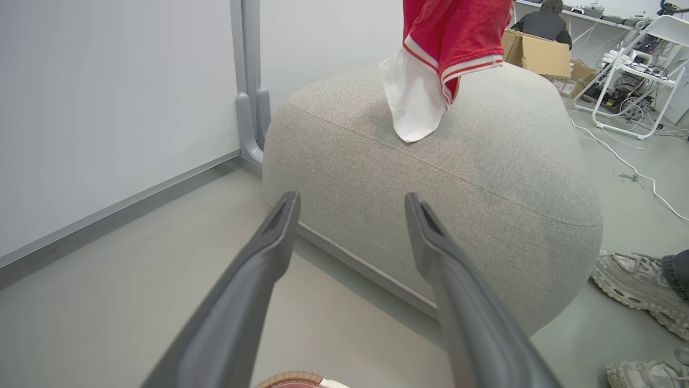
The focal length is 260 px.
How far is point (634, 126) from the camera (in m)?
1.85
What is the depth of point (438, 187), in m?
0.35
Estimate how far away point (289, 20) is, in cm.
69.1
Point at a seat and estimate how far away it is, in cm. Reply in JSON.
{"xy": [457, 178], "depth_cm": 34.9}
